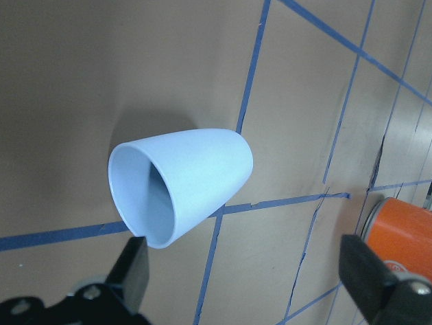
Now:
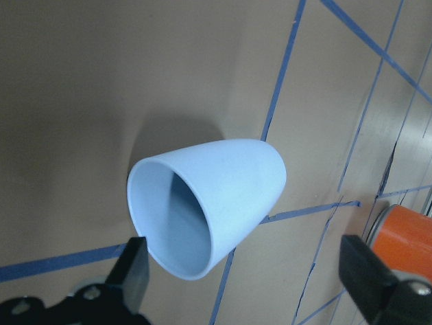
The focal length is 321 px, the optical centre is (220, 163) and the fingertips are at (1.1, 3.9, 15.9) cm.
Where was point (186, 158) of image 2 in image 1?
[158, 144]
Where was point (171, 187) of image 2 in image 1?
[148, 170]
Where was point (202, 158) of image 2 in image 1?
[171, 142]
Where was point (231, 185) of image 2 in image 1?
[197, 168]
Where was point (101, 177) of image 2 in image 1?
[84, 161]
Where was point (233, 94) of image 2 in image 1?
[205, 88]
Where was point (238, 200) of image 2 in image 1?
[205, 181]
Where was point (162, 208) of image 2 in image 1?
[141, 190]
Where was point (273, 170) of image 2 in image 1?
[239, 157]
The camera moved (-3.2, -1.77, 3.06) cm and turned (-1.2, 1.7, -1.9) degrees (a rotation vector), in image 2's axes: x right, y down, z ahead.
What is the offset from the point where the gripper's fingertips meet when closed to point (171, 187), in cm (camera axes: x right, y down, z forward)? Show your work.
Same point in image 1: (148, 170)
Lens distortion: small
With the camera's turn undone = (148, 170) rotated by (1.2, -1.7, 1.9) degrees = (138, 161)
Shift in x = 138 - 171 = -33 px
Pixels from centre = 138 - 220 = -82 px
Depth = (focal length · move right - pixels from centre · move ahead) / shift = (321 · (-3.2) - (-82) · 3.06) / (-33) = (-1027.2 - (-250.92)) / (-33) = -776.28 / (-33) = 23.5 cm
Right of the camera = (x - centre x) · depth / focal length = (171 - 220) · 23.5 / 321 = -3.6 cm
Down from the camera = (y - centre y) · depth / focal length = (187 - 163) · 23.5 / 321 = 1.8 cm
From the fingertips = (right, down, depth) - fingertips = (-3.6, 1.8, 23.5) - (1.1, 3.9, 15.9) = (-4.7, -2.1, 7.6) cm
Between the fingers? no
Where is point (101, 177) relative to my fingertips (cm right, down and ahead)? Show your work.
Same point in image 1: (84, 161)
Lens distortion: small
With the camera's turn undone = (84, 161) rotated by (1.2, -1.7, 1.9) degrees = (73, 149)
Shift in x = 73 - 101 = -28 px
Pixels from centre = 73 - 220 = -147 px
Depth = (focal length · move right - pixels from centre · move ahead) / shift = (321 · (-3.2) - (-147) · 3.06) / (-28) = (-1027.2 - (-449.82)) / (-28) = -577.38 / (-28) = 20.6 cm
Right of the camera = (x - centre x) · depth / focal length = (101 - 220) · 20.6 / 321 = -7.6 cm
Down from the camera = (y - centre y) · depth / focal length = (177 - 163) · 20.6 / 321 = 0.9 cm
From the fingertips = (right, down, depth) - fingertips = (-7.6, 0.9, 20.6) - (1.1, 3.9, 15.9) = (-8.7, -3.0, 4.7) cm
Between the fingers? no
